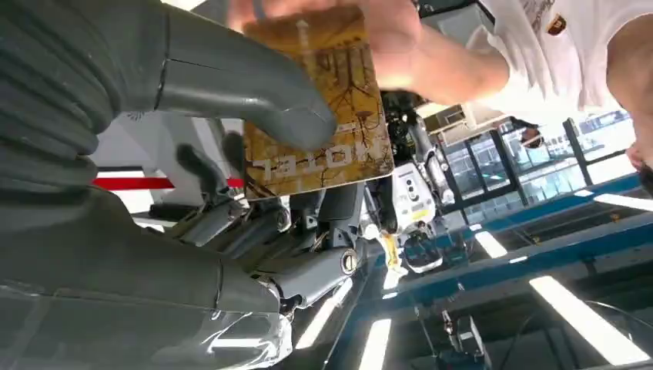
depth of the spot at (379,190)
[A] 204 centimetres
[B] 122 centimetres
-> A
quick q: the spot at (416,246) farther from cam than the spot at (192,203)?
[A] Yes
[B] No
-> A
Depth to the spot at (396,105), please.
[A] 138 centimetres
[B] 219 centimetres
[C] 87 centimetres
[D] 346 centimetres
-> B
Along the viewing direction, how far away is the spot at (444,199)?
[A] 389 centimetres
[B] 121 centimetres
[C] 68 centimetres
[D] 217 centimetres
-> D
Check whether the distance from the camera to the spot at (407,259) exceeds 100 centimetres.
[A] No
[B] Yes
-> B
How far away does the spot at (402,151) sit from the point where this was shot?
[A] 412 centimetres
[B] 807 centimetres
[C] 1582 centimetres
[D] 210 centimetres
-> D
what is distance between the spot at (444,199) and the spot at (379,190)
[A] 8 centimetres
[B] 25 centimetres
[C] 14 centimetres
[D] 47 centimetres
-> D
